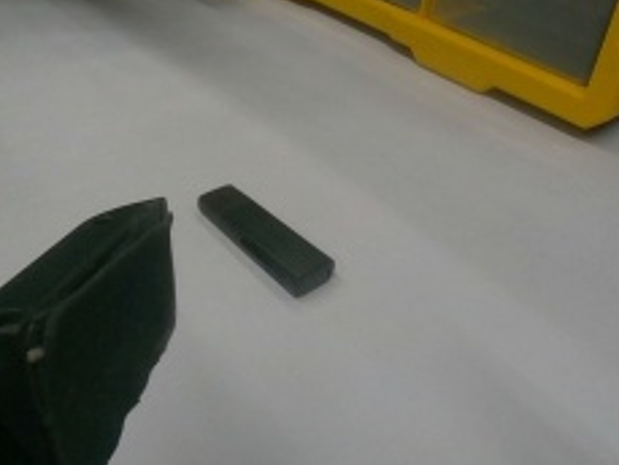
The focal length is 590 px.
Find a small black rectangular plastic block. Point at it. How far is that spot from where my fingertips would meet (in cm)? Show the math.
Where the fingertips would meet: at (410, 231), depth ~ 11.2 cm
Small black rectangular plastic block: at (282, 252), depth ~ 20.5 cm
Forward = object depth - fingertip depth = 20.5 - 11.2 = 9.3 cm
Right of the fingertips ~ -3.7 cm
Down from the fingertips ~ 1.3 cm
Distance = sqrt(forward**2 + right**2 + down**2) = sqrt(9.3**2 + (-3.7)**2 + 1.3**2) = 10.1 cm
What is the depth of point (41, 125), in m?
0.270
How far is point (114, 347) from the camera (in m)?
0.075
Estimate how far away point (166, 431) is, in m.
0.156
